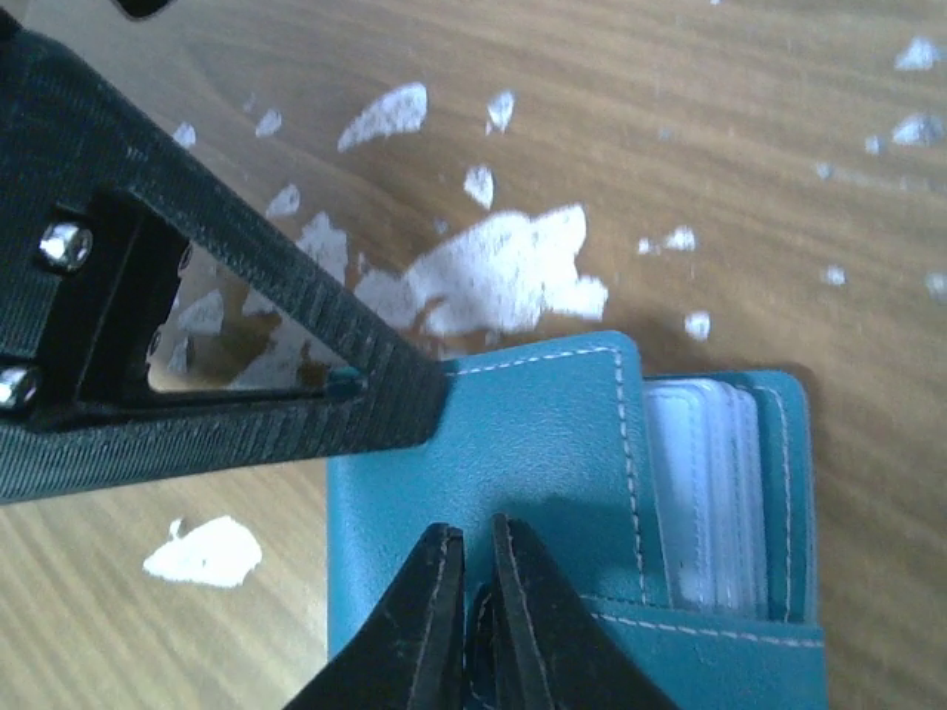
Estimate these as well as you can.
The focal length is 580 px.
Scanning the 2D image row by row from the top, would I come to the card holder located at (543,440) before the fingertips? Yes.
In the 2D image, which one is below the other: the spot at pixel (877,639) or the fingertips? The spot at pixel (877,639) appears below the fingertips in the 2D image.
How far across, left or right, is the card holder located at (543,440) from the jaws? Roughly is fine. 1 centimeter to the right or so.
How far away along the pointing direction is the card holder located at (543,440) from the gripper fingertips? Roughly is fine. Looks like 1 centimeter.
